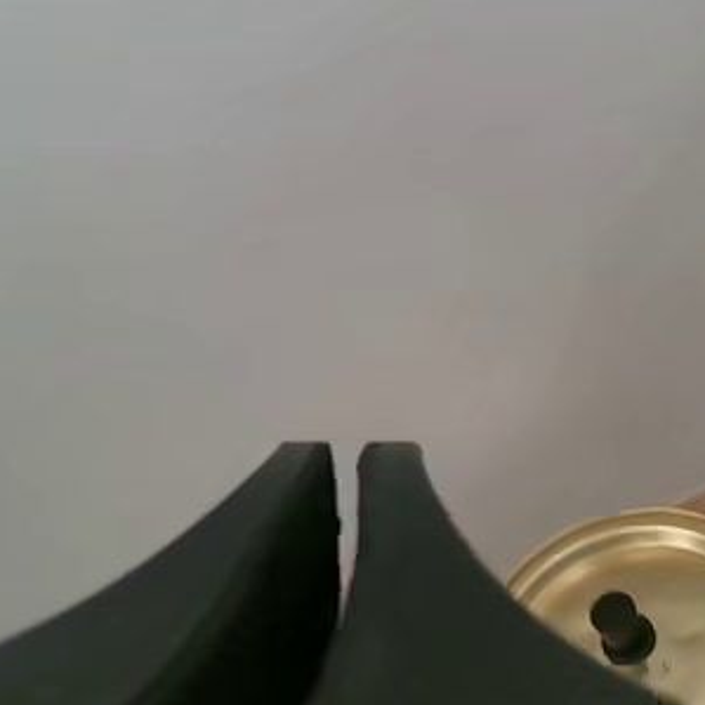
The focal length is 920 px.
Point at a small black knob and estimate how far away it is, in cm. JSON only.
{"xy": [628, 635], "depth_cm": 42.7}
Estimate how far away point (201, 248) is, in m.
0.445
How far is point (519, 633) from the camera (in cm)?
7.0
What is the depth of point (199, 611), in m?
0.072
